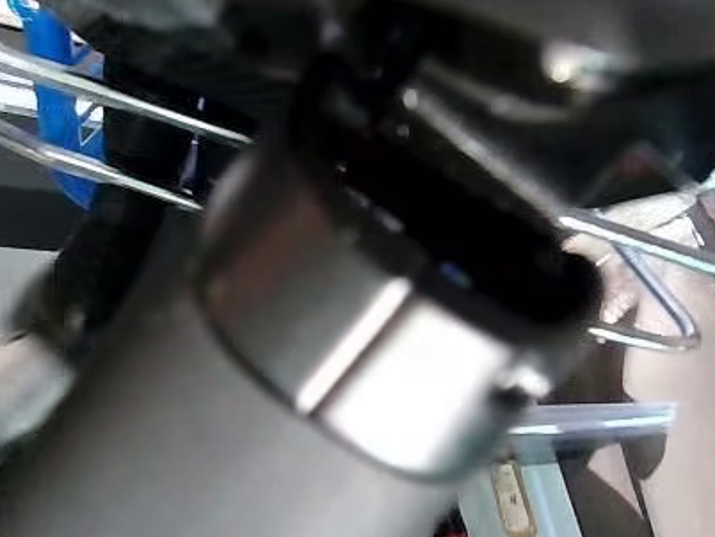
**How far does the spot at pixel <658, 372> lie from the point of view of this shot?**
114.2 centimeters

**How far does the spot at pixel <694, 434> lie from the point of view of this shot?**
106.5 centimeters

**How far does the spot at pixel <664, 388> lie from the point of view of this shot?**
113.0 centimeters

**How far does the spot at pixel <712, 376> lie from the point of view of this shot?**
105.6 centimeters

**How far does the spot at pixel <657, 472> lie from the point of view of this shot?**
111.5 centimeters

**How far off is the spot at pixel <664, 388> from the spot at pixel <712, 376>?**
9.9 centimeters

